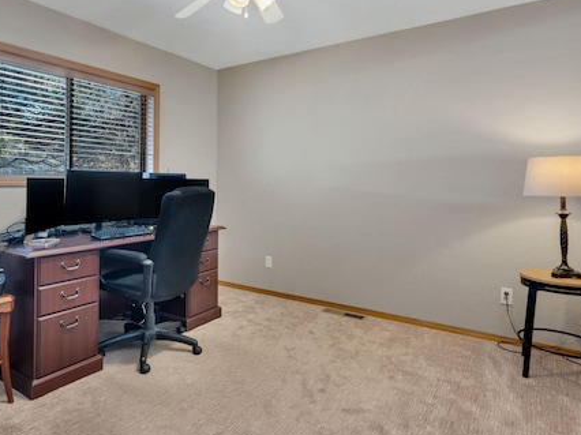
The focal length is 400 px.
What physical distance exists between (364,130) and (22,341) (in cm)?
306

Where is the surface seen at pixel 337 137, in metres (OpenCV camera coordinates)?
(0.43, -0.78, 3.81)

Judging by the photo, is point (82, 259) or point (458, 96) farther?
point (458, 96)

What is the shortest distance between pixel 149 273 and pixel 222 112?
257 cm

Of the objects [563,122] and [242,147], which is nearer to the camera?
[563,122]

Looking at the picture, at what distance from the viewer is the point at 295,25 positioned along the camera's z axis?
10.5 feet

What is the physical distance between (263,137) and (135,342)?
93.9 inches

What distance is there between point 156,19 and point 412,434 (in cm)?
322

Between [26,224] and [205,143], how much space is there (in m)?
2.35

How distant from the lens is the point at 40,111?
272 centimetres

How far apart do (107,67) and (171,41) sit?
2.20 ft

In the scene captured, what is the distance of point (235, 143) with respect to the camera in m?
4.38

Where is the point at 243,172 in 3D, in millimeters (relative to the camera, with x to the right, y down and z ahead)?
(-544, -512, 4356)

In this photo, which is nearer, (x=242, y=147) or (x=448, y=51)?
(x=448, y=51)

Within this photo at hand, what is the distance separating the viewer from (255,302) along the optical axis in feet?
13.1

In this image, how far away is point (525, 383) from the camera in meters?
2.61

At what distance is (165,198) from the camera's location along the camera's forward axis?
2.28 m

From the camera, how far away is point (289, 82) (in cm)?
401

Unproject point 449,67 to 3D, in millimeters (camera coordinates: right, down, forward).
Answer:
(1256, -1219, 3268)

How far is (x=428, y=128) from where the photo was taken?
133 inches

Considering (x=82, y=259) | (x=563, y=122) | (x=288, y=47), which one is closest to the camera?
(x=82, y=259)

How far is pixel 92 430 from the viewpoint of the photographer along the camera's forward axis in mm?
1856

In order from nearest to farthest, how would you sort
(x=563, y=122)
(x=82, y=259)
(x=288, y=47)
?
(x=82, y=259) → (x=563, y=122) → (x=288, y=47)
